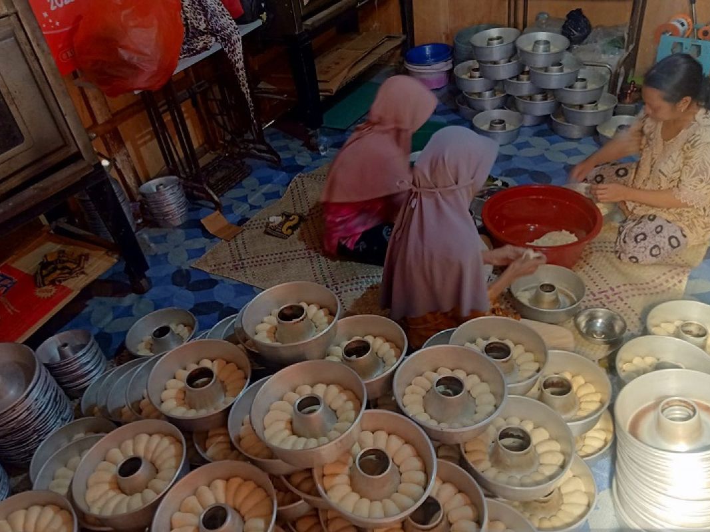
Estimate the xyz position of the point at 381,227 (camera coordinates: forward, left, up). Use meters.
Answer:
(3.33, -0.15, 0.23)

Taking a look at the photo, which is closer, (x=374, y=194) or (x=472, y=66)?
(x=374, y=194)

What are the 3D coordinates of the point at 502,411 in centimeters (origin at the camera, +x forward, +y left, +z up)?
(187, -47, -47)

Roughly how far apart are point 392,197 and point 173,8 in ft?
5.28

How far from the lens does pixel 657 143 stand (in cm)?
297

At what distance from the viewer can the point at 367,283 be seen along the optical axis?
10.8 ft

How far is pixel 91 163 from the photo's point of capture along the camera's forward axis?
3.03 m

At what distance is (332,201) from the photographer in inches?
125

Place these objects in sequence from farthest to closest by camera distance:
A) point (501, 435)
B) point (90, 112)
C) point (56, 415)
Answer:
point (90, 112) > point (56, 415) > point (501, 435)

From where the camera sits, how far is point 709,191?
2.87 metres

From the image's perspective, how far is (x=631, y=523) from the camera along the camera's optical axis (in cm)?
198

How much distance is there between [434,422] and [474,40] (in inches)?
159

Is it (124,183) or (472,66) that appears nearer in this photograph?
(124,183)

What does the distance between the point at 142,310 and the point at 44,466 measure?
1532 mm

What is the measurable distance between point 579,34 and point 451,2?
1312 millimetres

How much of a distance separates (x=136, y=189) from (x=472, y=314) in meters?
2.88

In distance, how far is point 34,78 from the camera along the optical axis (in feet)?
8.80

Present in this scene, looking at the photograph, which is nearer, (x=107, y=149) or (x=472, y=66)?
(x=107, y=149)

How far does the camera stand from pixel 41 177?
2.86 meters

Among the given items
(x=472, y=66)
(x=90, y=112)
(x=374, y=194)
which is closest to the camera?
(x=374, y=194)

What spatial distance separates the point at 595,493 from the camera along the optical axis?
1.92 meters

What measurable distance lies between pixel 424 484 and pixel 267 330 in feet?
2.68

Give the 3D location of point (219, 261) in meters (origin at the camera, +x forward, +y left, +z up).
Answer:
(3.65, 0.86, 0.03)
